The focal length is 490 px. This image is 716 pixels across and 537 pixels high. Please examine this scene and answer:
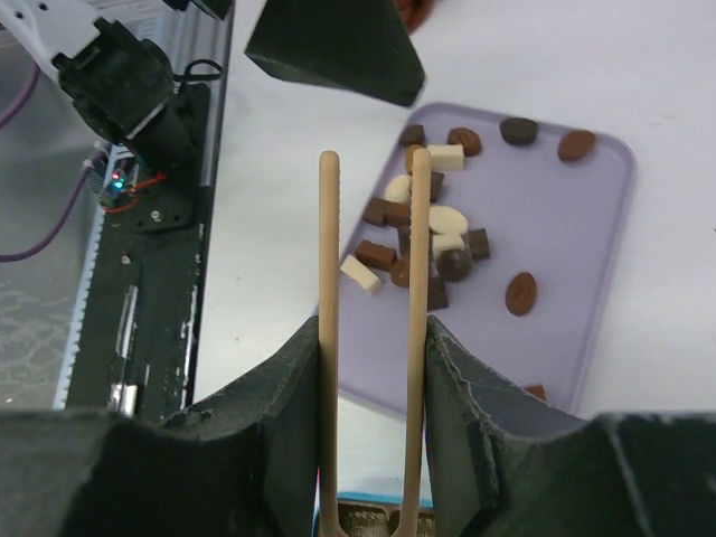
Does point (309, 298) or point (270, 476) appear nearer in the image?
point (270, 476)

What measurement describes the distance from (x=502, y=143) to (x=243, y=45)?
355mm

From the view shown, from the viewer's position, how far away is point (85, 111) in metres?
0.423

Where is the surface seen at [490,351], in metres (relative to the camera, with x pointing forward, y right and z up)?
(0.384, 0.107, -0.067)

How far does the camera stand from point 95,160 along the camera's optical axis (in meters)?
0.557

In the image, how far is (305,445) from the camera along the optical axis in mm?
99

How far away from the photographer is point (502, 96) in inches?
19.38

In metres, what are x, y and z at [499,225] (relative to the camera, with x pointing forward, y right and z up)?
(0.429, 0.127, 0.039)

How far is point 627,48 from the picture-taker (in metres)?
0.488

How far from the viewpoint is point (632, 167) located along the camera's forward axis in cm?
42.2

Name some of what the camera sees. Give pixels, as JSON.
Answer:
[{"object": "chocolate", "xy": [432, 236]}]

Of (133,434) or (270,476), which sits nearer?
(133,434)

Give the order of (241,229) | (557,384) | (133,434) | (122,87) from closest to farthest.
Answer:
(133,434)
(557,384)
(122,87)
(241,229)

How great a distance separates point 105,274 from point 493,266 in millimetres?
376

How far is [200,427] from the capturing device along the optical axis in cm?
6.9

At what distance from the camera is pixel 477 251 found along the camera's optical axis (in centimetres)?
40.4

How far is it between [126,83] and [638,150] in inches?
18.16

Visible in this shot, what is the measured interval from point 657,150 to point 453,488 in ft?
1.514
